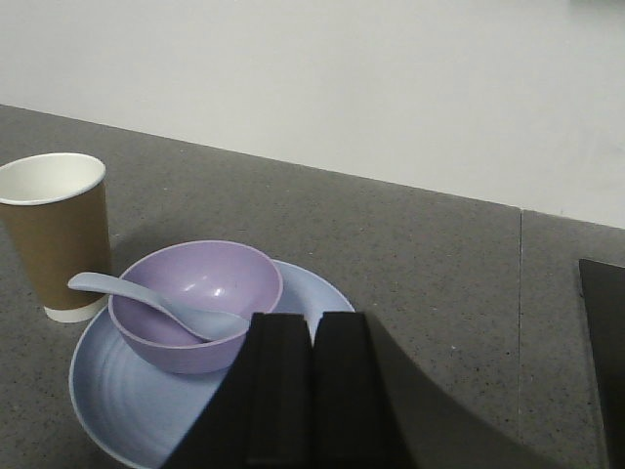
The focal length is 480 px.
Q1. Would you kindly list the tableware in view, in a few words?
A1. Paper cup, bowl, spoon and plate

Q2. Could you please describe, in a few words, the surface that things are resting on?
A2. A dark grey speckled countertop

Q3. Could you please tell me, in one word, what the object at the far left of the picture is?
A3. Cup

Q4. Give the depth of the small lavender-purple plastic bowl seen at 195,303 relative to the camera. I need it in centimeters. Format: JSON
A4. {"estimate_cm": 43.5}

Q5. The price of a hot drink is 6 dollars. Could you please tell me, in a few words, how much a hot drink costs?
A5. 6 dollars

